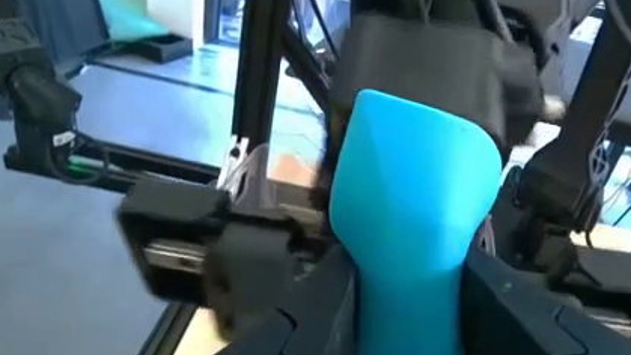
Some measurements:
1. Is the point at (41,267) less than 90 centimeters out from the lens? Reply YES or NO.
NO.
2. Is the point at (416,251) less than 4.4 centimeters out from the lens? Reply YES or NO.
NO.
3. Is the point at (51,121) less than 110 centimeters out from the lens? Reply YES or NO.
YES.
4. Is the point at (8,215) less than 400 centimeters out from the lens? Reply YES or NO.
YES.
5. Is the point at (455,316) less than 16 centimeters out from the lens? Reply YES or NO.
YES.
